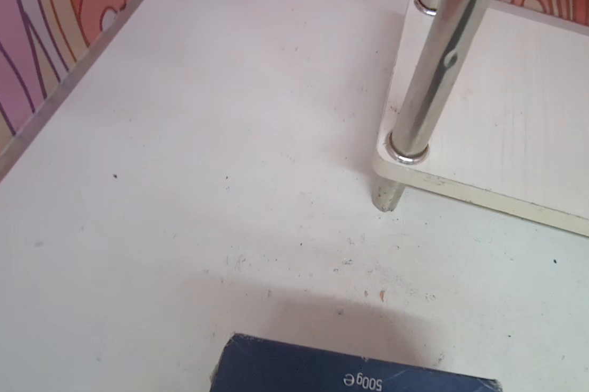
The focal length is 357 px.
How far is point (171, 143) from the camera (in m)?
0.31
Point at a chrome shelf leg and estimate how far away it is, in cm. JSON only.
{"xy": [431, 69], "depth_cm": 18.9}
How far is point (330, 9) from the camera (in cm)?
41.1
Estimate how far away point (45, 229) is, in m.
0.26
